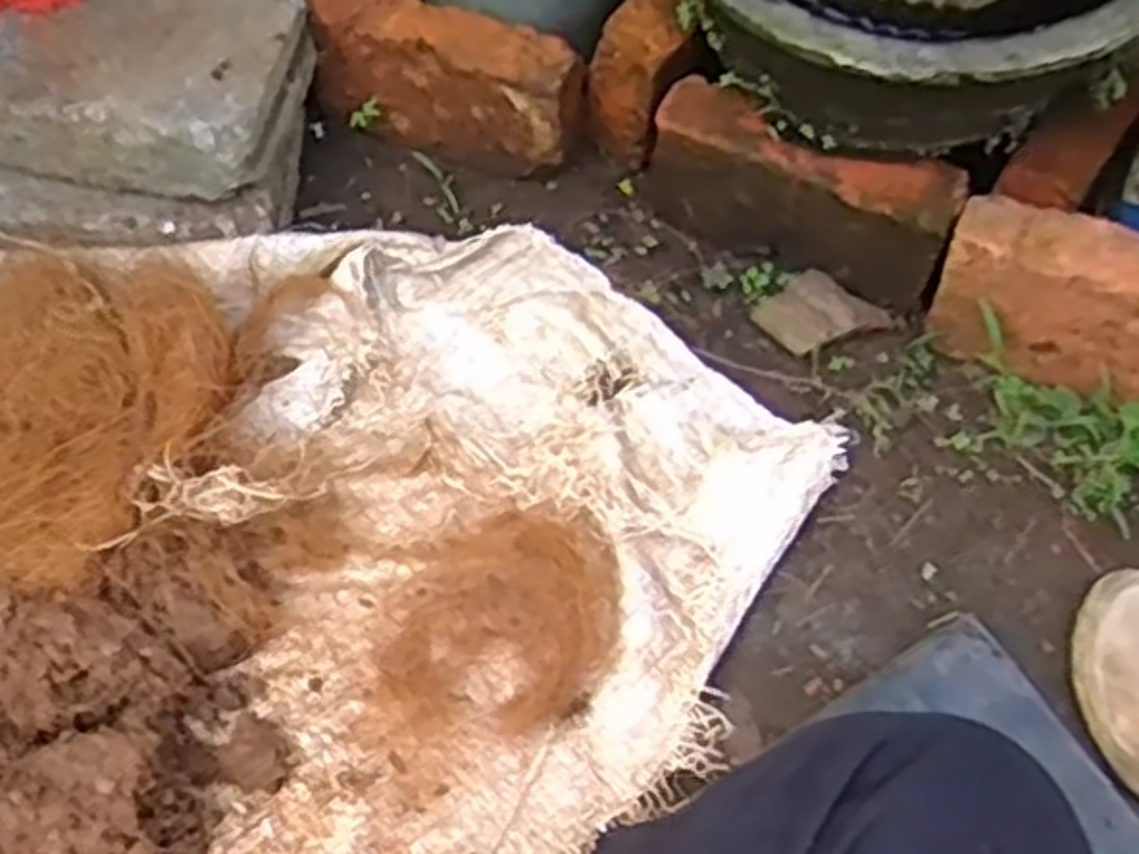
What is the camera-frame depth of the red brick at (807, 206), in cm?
74.1
